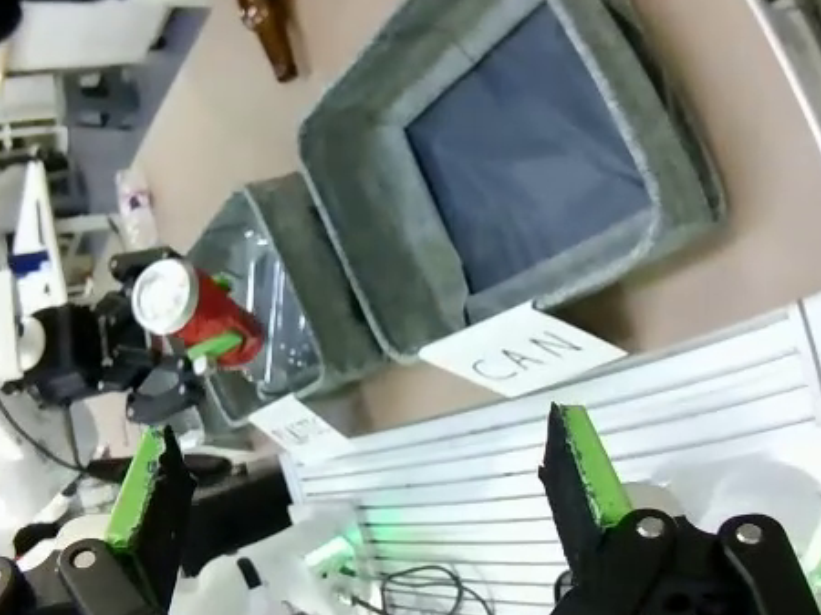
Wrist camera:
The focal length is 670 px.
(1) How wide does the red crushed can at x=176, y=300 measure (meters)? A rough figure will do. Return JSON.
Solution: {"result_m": 0.05}
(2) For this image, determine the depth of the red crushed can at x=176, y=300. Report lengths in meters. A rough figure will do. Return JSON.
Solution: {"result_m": 0.43}
